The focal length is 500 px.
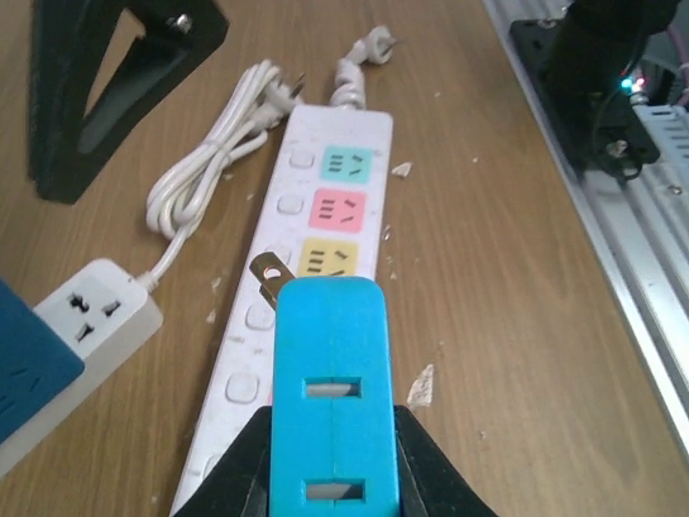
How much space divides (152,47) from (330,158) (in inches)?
7.75

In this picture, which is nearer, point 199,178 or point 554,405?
point 554,405

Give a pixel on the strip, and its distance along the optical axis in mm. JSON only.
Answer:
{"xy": [334, 199], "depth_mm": 328}

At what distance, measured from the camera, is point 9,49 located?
47.1 cm

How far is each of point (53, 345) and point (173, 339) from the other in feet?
0.264

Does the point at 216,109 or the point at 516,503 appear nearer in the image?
the point at 516,503

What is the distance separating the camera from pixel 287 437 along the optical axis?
0.062m

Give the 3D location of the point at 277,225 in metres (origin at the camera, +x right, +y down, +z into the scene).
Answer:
(-0.043, -0.021, 0.314)

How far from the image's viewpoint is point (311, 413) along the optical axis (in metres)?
0.063

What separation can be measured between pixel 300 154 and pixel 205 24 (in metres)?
0.193

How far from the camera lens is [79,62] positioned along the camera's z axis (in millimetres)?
127

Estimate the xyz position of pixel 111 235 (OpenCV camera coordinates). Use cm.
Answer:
(-16.4, -1.6, 34.5)

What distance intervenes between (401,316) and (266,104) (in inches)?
8.05

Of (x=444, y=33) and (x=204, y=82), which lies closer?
(x=204, y=82)

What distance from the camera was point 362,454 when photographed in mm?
61

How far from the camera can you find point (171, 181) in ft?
1.069

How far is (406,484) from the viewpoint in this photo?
6.7 cm

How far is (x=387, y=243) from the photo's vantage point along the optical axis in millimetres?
346

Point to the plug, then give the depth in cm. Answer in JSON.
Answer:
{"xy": [328, 371], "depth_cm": 6.6}
